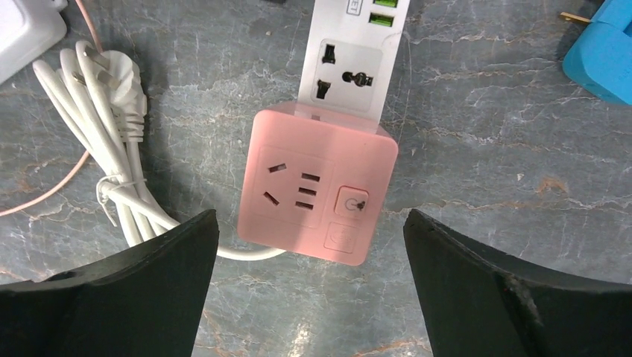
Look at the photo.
what's the side-to-side gap from the fingers to the blue plug
Give it in metres.
0.154 meters right

what's the forward distance to the blue plug from the fingertips along the tool axis
Give it in metres.
~0.078 meters

